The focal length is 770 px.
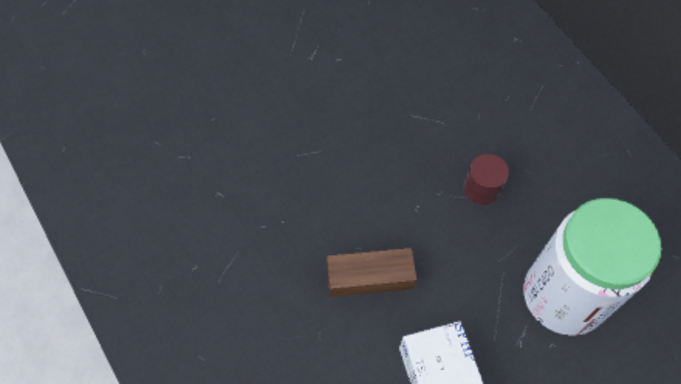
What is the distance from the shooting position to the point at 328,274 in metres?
0.654

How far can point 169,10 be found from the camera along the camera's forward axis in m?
0.802

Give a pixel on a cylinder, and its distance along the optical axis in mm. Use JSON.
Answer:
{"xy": [485, 178], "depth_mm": 681}

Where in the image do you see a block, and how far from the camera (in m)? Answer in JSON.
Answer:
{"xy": [370, 273], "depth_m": 0.652}

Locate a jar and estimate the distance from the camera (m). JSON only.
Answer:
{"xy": [592, 265], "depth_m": 0.549}

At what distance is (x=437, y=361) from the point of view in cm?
60.4

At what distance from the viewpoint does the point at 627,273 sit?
547mm

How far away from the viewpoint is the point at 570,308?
0.600 metres

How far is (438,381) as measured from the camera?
0.597 m

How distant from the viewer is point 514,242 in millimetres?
692

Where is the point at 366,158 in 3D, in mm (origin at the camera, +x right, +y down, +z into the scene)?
(24, -31, 727)

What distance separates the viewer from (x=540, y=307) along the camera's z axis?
0.634 metres
